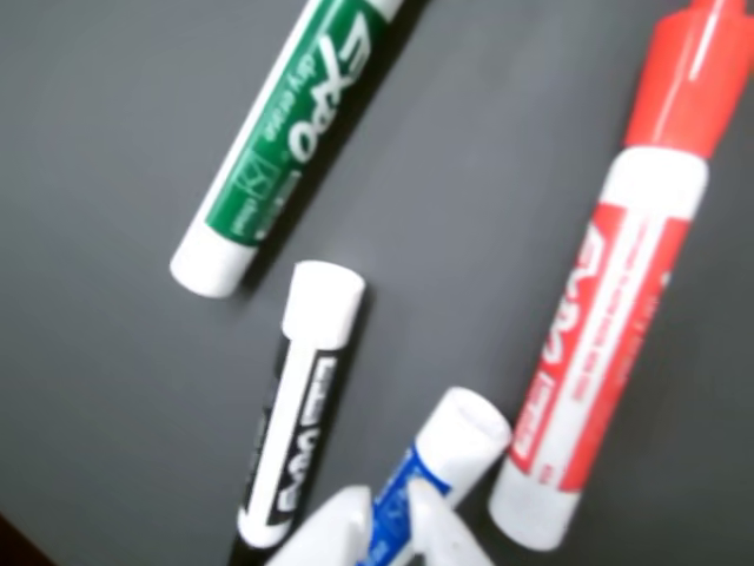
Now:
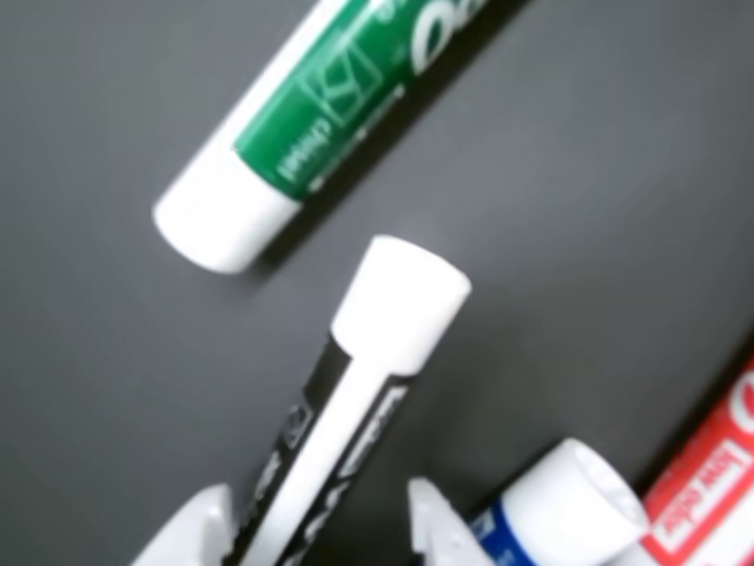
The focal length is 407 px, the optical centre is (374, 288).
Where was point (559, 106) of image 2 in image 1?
[401, 163]
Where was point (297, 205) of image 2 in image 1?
[253, 249]
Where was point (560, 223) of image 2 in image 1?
[420, 236]
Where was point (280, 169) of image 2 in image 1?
[232, 229]
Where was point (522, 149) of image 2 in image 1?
[386, 192]
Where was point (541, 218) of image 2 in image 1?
[408, 235]
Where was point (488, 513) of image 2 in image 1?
[408, 449]
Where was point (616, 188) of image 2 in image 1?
[449, 208]
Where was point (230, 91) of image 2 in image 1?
[209, 183]
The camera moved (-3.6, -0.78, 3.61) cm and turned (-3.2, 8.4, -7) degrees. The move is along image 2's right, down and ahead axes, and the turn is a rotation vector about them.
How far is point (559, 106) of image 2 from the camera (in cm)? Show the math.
In image 1: (401, 163)
Lens distortion: small
Corrected for the turn = (401, 163) rotated by (3.2, -8.4, 7) degrees = (358, 139)
Parallax in x = 358 - 559 = -201 px
Pixels from centre = 358 - 374 = -16 px
Depth = (focal length * move right - pixels from centre * move ahead) / parallax = (407 * (-3.6) - (-16) * 3.61) / (-201) = (-1465.2 - (-57.76)) / (-201) = -1407.44 / (-201) = 7.0 cm
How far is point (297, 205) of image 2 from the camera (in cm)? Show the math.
In image 1: (253, 249)
Lens distortion: small
Corrected for the turn = (253, 249) rotated by (3.2, -8.4, 7) degrees = (191, 204)
Parallax in x = 191 - 297 = -106 px
Pixels from centre = 191 - 374 = -183 px
Depth = (focal length * move right - pixels from centre * move ahead) / parallax = (407 * (-3.6) - (-183) * 3.61) / (-106) = (-1465.2 - (-660.63)) / (-106) = -804.57 / (-106) = 7.6 cm
